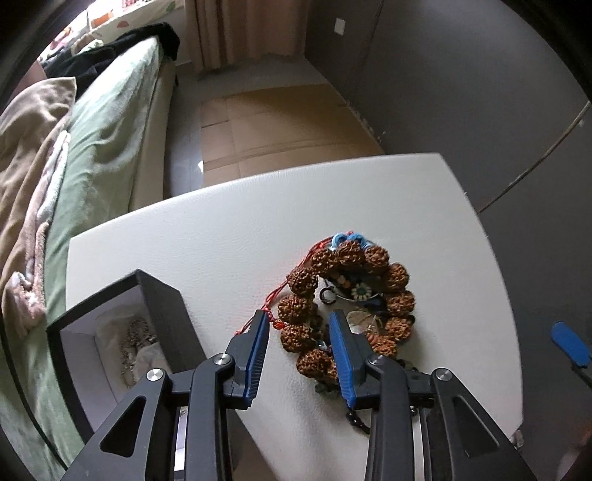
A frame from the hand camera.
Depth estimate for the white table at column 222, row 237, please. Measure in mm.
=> 168 millimetres.
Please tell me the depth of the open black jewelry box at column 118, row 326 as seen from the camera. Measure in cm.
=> 12.0 centimetres.
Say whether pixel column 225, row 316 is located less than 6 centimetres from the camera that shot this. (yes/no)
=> No.
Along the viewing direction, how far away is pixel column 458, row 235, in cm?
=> 18.3 centimetres.
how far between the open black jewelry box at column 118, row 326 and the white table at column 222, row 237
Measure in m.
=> 0.106 metres.
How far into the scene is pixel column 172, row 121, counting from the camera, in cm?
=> 80.7 centimetres.
